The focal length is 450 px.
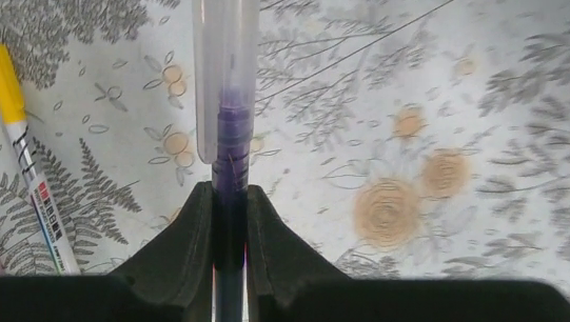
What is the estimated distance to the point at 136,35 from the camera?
22.7cm

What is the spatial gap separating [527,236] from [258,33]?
207mm

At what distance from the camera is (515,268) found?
29.8 cm

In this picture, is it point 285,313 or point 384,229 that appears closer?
point 285,313

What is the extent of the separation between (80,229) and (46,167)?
0.122 ft

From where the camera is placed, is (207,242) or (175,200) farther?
(175,200)

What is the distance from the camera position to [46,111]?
22.1cm

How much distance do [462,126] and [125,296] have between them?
0.266 metres

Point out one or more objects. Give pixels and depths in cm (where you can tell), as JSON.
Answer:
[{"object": "dark purple pen", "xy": [230, 248], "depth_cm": 12.1}, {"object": "yellow-capped pen", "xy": [28, 169], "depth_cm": 21.4}, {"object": "clear cap", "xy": [225, 38]}]

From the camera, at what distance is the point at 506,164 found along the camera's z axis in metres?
0.287

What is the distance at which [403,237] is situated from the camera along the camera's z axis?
0.908ft

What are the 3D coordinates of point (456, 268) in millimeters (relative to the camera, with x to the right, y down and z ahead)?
(103, 65, 288)

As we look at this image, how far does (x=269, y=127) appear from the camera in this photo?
25.0 cm

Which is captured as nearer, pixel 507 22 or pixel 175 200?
pixel 175 200

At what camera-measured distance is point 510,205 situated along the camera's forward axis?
0.956 ft

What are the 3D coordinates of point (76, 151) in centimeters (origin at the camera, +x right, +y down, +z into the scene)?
(-10.9, -0.5, 22.7)

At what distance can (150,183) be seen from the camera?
0.238 meters

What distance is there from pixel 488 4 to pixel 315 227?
165 mm
